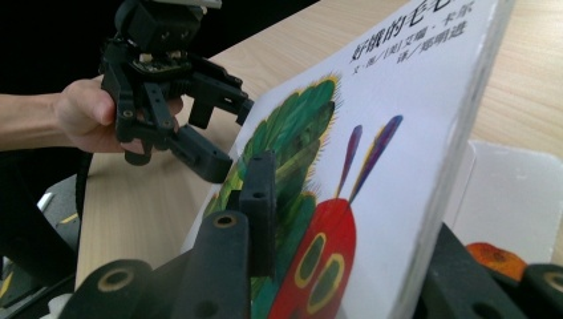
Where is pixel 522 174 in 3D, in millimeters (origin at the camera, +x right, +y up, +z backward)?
(150, -10, -178)

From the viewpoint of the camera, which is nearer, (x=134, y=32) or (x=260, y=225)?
(x=260, y=225)

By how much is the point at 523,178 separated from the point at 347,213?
16.8 centimetres

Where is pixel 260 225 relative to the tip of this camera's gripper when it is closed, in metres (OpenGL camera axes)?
(-0.014, -0.011, 0.036)

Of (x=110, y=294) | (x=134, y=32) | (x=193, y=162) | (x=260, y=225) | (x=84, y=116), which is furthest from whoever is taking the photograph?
(x=84, y=116)

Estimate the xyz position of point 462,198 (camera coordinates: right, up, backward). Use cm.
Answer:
(11.4, -2.5, -17.9)

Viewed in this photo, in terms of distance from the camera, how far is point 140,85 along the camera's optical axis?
208mm

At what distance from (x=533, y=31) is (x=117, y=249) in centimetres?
42.7

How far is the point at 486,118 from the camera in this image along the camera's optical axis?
0.711 feet

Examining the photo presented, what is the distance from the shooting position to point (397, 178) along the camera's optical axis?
0.06 m

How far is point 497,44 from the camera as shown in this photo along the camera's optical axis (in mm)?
61

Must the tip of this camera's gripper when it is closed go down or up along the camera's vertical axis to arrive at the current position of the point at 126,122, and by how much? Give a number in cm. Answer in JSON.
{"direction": "up", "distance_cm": 2.9}

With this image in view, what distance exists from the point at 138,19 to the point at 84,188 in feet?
0.76

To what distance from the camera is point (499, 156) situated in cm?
19.2

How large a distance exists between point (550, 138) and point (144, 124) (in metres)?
0.26

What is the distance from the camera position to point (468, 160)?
0.20m

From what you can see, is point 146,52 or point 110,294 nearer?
point 110,294

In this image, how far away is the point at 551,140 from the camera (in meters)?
0.19

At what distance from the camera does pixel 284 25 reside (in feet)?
1.60

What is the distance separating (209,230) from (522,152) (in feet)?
0.71

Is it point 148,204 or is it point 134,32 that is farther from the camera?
point 148,204

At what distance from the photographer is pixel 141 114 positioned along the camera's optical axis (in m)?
0.20

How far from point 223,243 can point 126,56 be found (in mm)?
202

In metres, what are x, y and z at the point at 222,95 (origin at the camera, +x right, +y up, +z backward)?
(-0.049, 0.054, -0.242)

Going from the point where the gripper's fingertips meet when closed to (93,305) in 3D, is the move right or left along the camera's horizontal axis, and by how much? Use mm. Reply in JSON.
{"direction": "left", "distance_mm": 40}

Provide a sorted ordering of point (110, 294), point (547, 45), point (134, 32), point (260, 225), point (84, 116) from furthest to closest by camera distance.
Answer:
point (547, 45) > point (84, 116) > point (134, 32) > point (260, 225) > point (110, 294)

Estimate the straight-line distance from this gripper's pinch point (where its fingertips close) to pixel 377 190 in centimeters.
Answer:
4.7
